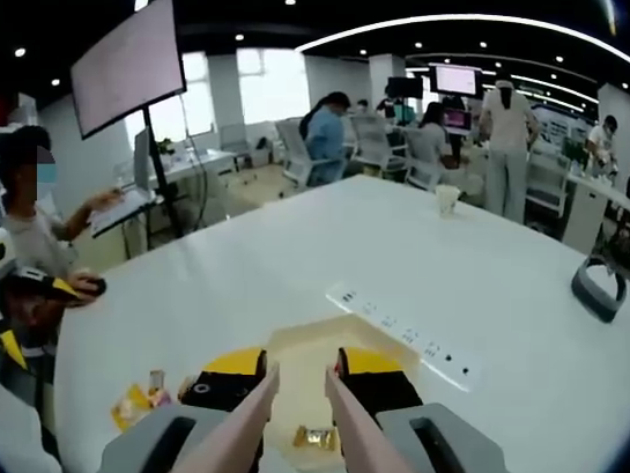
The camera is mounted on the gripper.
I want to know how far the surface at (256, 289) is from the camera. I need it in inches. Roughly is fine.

17 inches

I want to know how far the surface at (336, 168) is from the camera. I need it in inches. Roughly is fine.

76 inches

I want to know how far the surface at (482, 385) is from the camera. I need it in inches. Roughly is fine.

9 inches

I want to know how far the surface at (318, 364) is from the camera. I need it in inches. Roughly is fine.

11 inches

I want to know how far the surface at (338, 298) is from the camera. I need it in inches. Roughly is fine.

16 inches

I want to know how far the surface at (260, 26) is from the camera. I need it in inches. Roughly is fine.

117 inches

